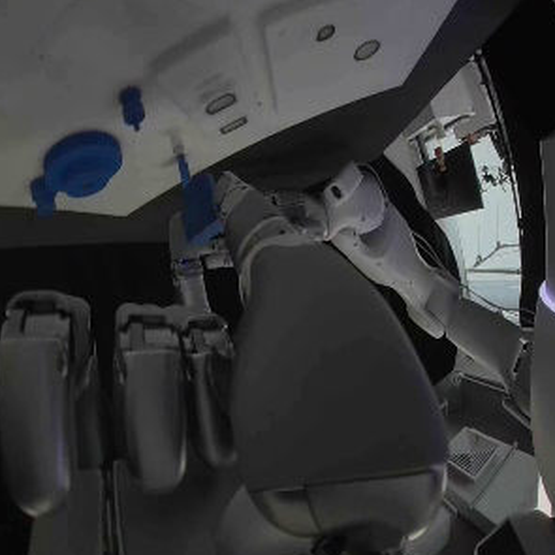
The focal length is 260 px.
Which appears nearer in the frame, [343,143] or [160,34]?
[160,34]

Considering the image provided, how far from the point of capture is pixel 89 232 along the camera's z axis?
289 mm

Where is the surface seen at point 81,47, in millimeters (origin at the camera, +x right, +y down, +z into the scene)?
(-88, -88, 76)

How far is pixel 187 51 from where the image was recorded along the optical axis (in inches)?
4.39

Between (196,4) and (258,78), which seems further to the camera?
(258,78)

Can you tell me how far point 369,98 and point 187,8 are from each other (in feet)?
0.835

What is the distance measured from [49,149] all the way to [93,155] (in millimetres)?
33

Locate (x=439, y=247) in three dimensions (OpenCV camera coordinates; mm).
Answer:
(983, -144, 1371)

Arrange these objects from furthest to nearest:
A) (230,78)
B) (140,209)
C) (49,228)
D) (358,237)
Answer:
1. (358,237)
2. (140,209)
3. (49,228)
4. (230,78)

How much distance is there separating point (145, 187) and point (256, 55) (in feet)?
0.600

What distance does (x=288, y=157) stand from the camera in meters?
0.385

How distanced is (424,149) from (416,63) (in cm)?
162.8

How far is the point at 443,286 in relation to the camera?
47.3cm

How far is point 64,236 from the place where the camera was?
9.97 inches

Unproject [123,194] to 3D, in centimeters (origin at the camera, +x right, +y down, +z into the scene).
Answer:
(-17.2, -7.6, 24.4)

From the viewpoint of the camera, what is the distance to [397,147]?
146.4 cm

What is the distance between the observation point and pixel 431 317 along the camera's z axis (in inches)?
18.95

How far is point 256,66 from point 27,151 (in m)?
0.164

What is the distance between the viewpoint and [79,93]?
97 millimetres

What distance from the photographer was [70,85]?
0.292ft

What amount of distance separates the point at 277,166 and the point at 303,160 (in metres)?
0.056

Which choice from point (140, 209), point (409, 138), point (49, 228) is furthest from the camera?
point (409, 138)
